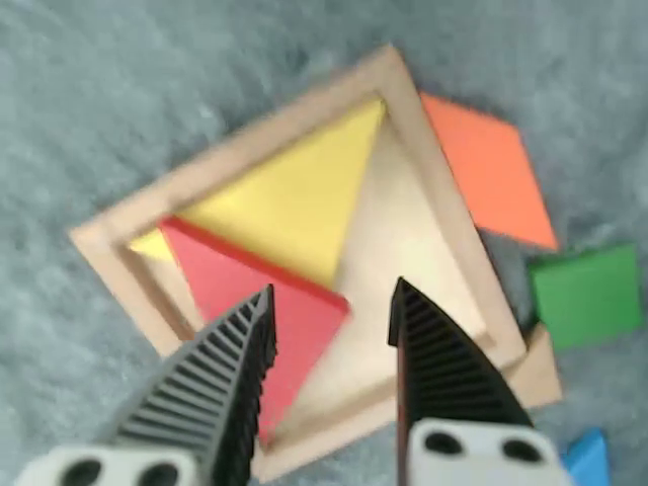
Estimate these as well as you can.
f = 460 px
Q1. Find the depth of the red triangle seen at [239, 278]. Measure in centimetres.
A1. 15.1

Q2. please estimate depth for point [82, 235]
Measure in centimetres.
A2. 15.1

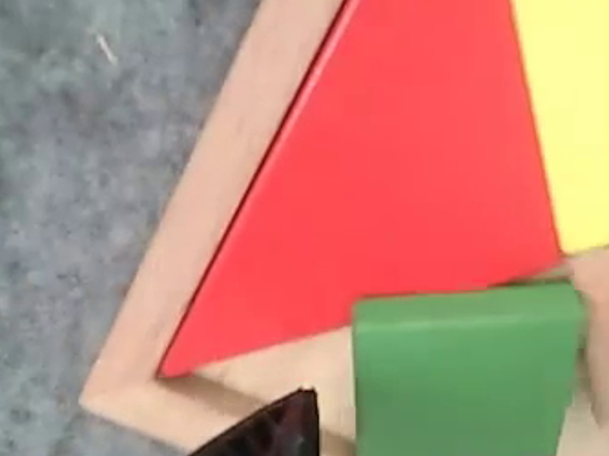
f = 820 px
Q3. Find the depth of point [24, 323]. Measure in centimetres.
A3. 14.6

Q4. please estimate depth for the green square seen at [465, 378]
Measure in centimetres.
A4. 13.3

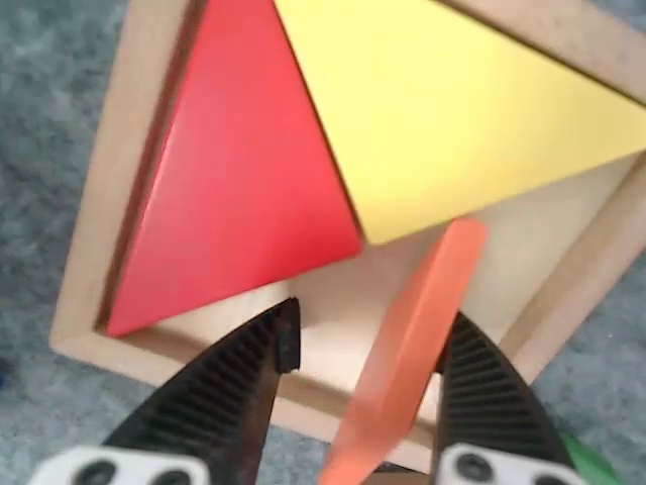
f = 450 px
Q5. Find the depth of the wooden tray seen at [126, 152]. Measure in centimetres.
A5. 9.7

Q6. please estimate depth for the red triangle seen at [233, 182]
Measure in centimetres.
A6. 10.0

